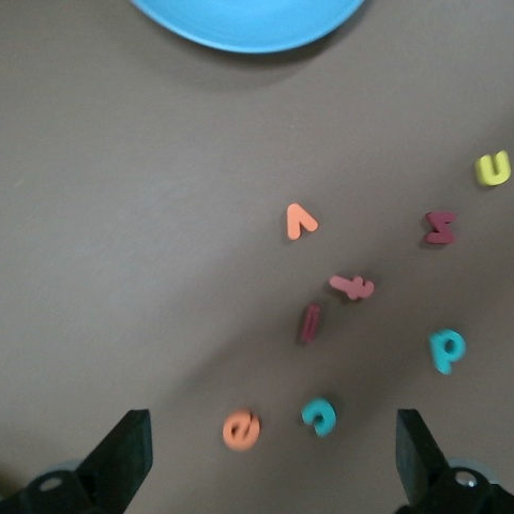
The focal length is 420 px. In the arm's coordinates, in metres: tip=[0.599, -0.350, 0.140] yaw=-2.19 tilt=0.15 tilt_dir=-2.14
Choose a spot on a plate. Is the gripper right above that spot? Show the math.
Plate: pixel (235, 26)
Going straight down, the gripper lands at: (257, 331)
Gap right in the picture ≈ -0.011 m
Gap up in the picture ≈ 0.216 m
Picture right, in the arm's axes = (cos(yaw), sin(yaw)) = (cos(-2.19), sin(-2.19)) = (-0.580, -0.814)
Picture up, in the arm's axes = (-sin(yaw), cos(yaw)) = (0.814, -0.580)
Move = gap right × picture right + gap up × picture up = -0.011 × (-0.580, -0.814) + 0.216 × (0.814, -0.580) = (0.182, -0.116) m
Target = tip + move = (0.599, -0.350) + (0.182, -0.116) = (0.781, -0.466) m
Length of the move = √(0.182² + (-0.116)²) = 0.216 m
Lined up (within 0.02 m)? 0.216 ≥ 0.02, so no
